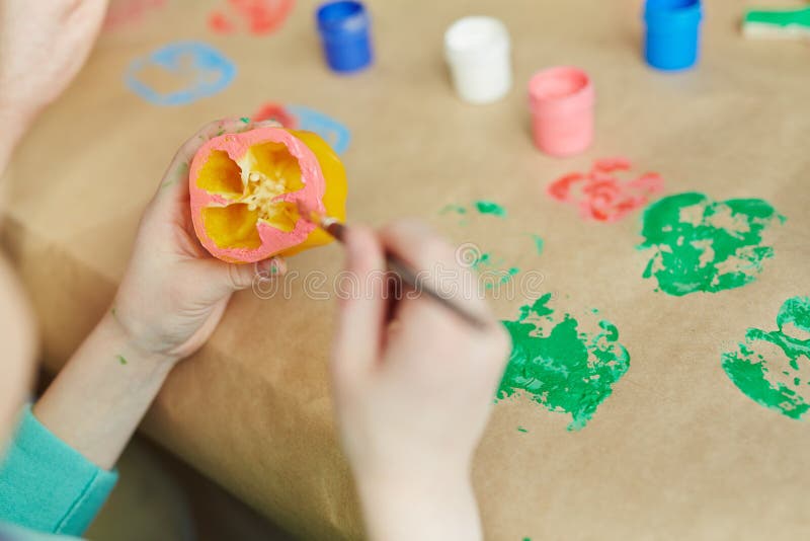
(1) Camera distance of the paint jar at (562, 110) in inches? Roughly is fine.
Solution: 27 in
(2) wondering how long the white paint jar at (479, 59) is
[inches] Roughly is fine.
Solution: 2 in
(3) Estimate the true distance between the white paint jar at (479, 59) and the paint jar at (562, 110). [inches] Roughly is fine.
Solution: 3 in
